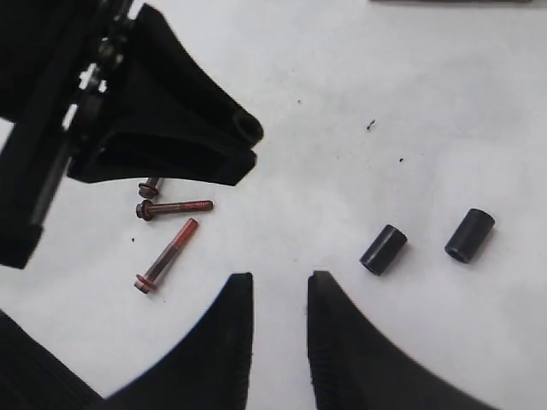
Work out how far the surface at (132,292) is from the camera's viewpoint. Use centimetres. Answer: Depth: 37.1 cm.
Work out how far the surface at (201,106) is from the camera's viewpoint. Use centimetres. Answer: Depth: 16.5 cm.
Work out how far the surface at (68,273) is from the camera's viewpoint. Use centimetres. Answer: Depth: 40.8 cm.
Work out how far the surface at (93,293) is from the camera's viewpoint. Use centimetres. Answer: Depth: 38.6 cm.
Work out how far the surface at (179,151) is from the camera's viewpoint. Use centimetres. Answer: Depth: 18.7 cm.
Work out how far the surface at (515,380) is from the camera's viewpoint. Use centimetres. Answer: Depth: 24.5 cm.
